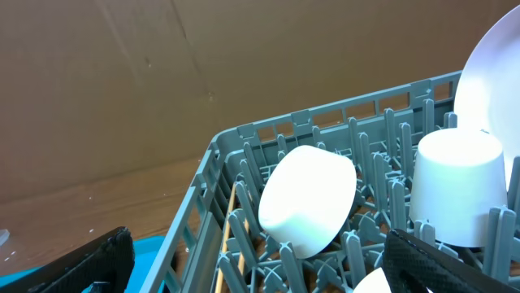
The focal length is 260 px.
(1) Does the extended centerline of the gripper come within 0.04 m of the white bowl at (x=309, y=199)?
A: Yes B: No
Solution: B
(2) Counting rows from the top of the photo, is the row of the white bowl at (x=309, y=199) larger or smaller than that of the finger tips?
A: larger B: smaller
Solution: B
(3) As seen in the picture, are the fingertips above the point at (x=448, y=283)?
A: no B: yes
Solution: B
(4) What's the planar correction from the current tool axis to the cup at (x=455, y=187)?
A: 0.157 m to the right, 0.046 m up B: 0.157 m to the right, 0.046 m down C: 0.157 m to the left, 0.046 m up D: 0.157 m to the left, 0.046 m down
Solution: B
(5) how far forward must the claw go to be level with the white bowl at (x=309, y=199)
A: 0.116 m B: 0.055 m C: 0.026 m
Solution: A
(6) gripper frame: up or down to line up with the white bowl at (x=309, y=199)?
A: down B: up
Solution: A
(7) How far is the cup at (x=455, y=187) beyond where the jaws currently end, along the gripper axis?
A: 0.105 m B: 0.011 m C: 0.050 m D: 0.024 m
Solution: A
